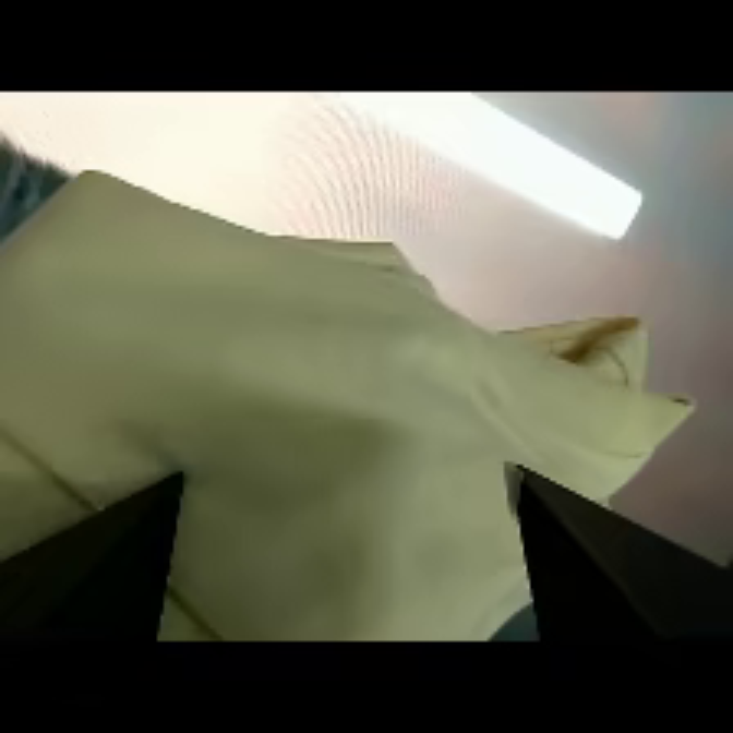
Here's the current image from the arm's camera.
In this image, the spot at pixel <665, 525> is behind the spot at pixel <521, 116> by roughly 2.9 inches.
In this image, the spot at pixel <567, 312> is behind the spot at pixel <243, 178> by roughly 1.9 inches.
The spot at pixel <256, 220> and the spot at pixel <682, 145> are 5.8 inches apart.
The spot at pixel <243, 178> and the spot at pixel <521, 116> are 3.5 inches apart.
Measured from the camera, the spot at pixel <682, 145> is 10.4 inches away.
